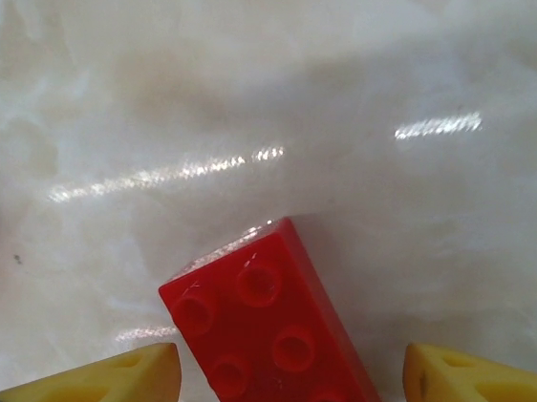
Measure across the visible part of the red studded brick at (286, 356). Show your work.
Actual size ≈ 3.4 cm
Edge pixels: (215, 392), (343, 328)
Apparent size = √((343 - 215)² + (392 - 328)²) = 143 px
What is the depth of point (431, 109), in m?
0.088
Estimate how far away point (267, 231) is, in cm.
8.6
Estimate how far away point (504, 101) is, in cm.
8.6
